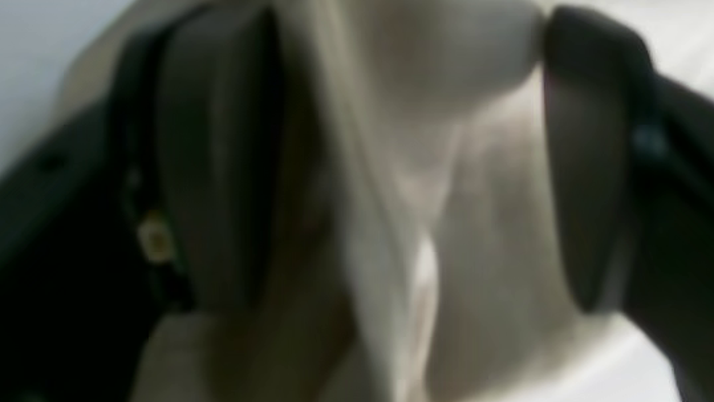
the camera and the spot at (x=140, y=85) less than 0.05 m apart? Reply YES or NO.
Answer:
NO
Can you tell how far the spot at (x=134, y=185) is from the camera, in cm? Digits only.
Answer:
8.3
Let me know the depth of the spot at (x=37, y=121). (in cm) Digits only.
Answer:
13.6
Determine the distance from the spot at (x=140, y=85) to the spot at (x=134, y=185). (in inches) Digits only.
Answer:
0.4
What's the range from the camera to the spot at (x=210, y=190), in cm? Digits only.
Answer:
8.4
